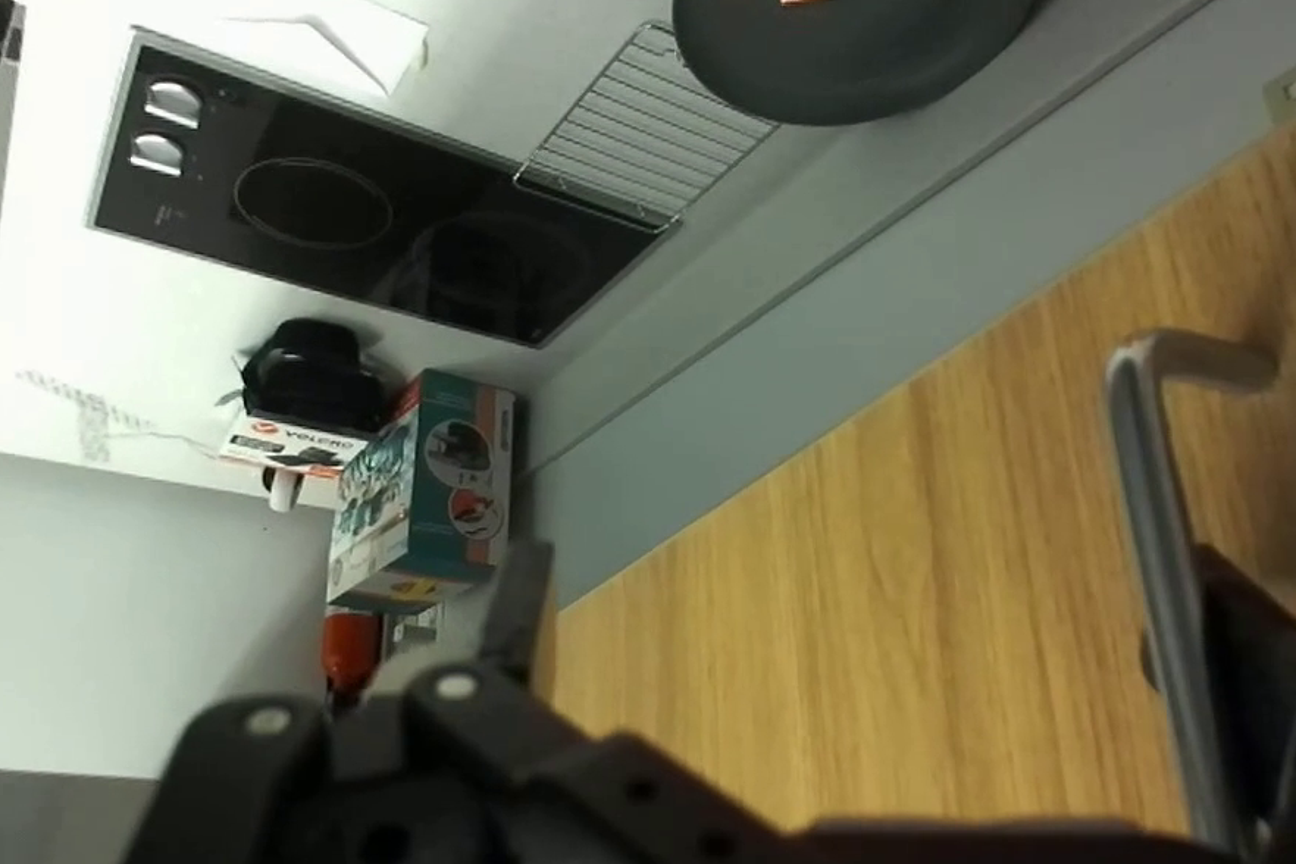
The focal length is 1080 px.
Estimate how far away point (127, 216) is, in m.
1.037
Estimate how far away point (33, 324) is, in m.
1.241
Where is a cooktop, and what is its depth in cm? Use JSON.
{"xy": [263, 180], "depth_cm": 98.3}
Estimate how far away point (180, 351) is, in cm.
130.3
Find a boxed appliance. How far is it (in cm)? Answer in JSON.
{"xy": [420, 528], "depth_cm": 126.9}
